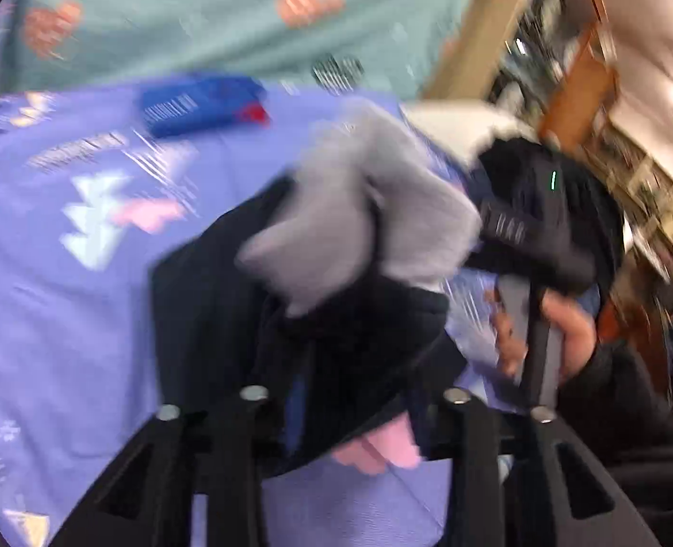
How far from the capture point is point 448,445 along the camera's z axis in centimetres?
6.1

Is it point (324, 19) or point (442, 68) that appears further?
point (442, 68)

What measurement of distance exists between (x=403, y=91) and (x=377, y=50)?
0.190m

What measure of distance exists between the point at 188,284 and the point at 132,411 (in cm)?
11.3

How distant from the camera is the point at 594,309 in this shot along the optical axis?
0.363 metres

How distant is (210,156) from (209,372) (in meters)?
0.322

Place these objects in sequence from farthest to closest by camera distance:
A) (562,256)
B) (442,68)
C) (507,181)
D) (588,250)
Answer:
(442,68)
(507,181)
(588,250)
(562,256)

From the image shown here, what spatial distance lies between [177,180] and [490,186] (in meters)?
0.571

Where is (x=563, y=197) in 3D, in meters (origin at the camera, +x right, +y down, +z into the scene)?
(0.179, -0.060, 0.177)

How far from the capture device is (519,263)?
17.9 cm

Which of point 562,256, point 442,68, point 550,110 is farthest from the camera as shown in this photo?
point 550,110

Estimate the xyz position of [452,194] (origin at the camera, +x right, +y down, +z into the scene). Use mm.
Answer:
(34, -23, 79)

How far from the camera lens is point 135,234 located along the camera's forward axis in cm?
26.7

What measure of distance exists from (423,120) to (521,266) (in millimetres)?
654

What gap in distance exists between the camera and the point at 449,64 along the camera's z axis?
82.5 cm

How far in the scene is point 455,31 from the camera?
65.7 centimetres

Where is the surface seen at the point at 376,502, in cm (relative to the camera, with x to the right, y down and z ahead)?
(2.4, 15.6, 15.4)

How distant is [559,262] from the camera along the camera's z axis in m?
0.164

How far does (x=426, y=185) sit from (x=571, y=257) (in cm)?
16.7

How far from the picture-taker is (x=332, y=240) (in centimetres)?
8.7

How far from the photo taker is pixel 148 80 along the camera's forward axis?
412mm

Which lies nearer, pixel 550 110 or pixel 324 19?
pixel 324 19

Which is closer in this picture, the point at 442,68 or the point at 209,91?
the point at 209,91
